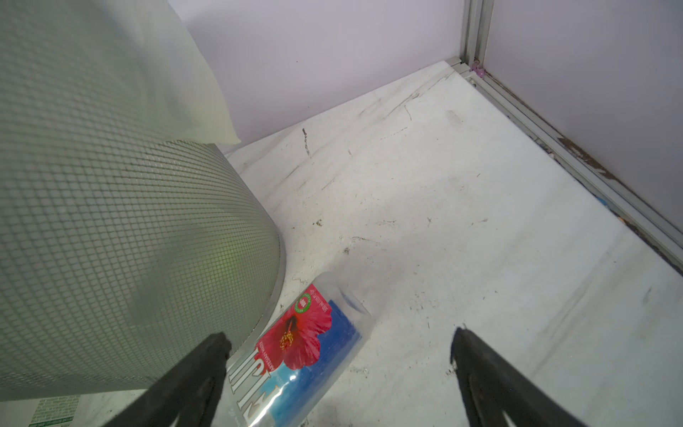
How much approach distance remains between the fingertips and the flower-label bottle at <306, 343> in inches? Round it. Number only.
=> 2
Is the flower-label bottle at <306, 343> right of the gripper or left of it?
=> left
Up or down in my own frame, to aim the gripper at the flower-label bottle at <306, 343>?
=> down
